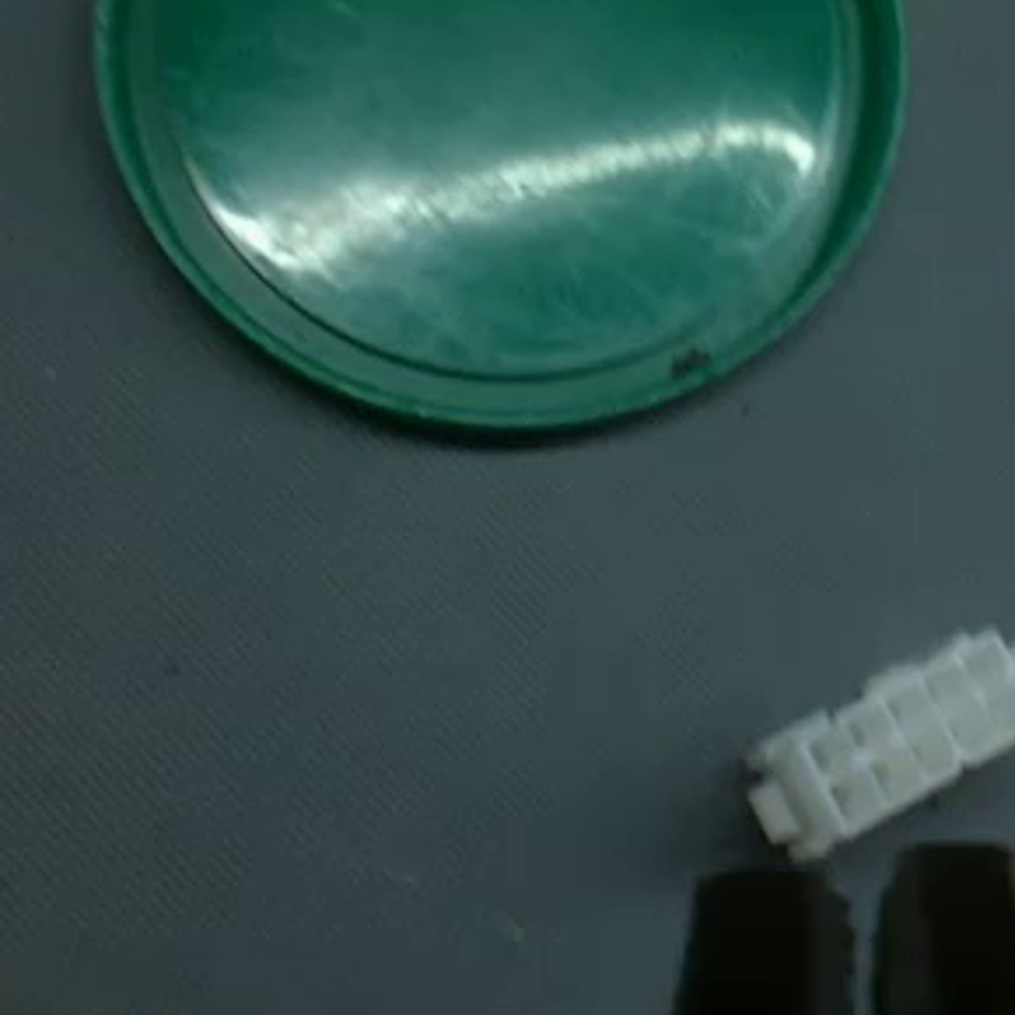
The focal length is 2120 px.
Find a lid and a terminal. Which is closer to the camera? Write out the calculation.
Lid: pixel (505, 43), depth ≈ 23.3 cm
Terminal: pixel (901, 736), depth ≈ 19.6 cm
Compare the depths: 19.6 < 23.3
Closer: terminal
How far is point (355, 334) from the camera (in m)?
0.218
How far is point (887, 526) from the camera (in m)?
0.226
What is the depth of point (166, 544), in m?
0.212
